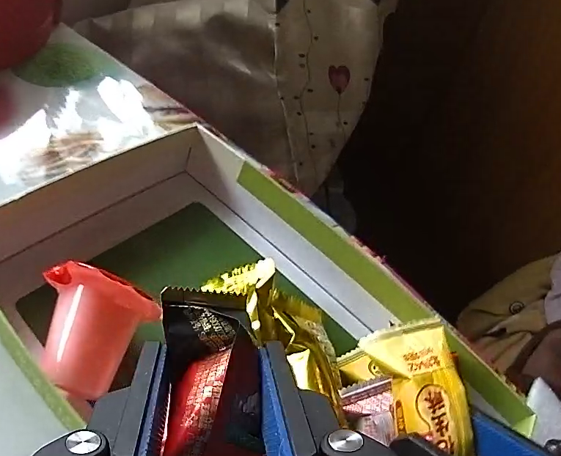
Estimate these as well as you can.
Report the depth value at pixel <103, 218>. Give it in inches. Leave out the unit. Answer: 8.6
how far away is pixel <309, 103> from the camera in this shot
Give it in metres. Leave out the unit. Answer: 0.600
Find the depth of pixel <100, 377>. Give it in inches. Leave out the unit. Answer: 5.7
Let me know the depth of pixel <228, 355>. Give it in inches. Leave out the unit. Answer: 4.3
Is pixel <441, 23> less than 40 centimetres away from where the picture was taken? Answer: no
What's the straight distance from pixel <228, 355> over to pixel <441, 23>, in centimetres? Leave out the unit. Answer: 80.2
